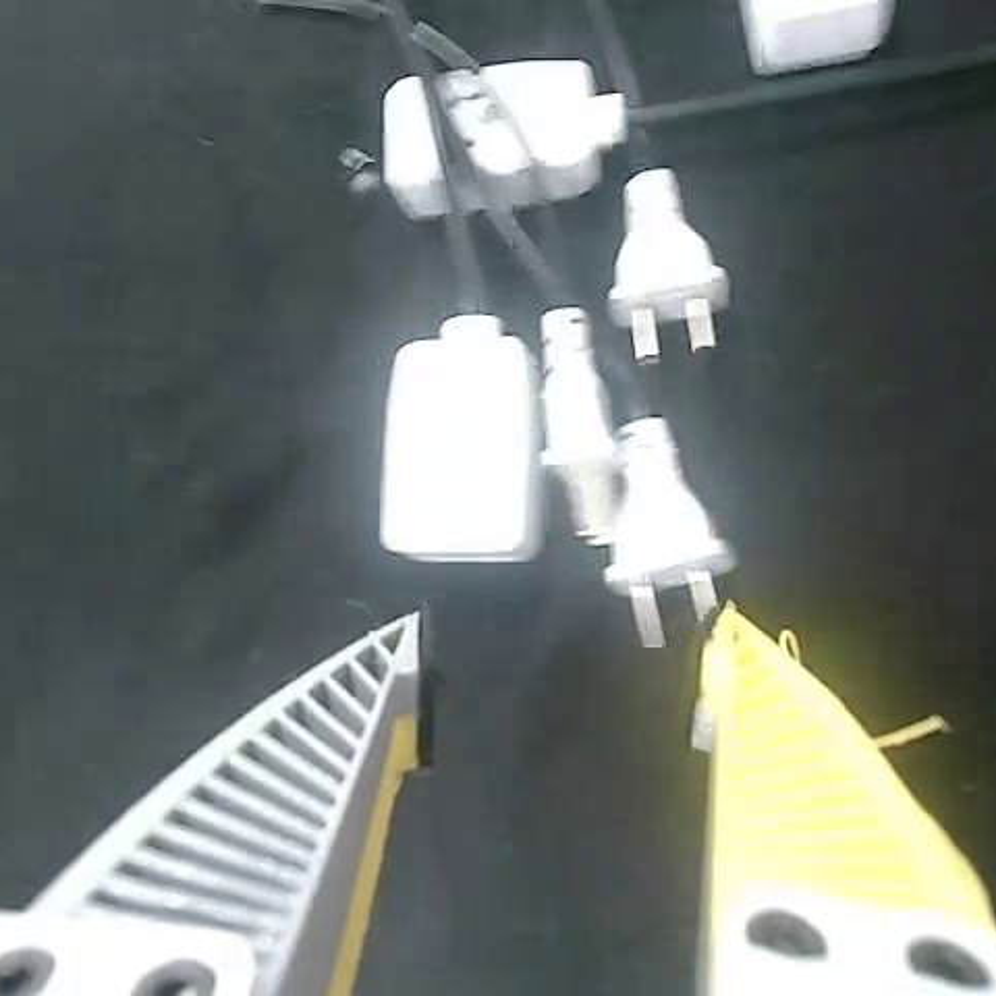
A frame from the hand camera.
how long the white socket block in real life
=> It comes to about 5 cm.
Judging from the image, how far is the white adapter seen at (505,123) from the white socket block seen at (461,445)?
=> About 8 cm, straight-line.
The white socket block: how wide?
=> 3 cm wide.
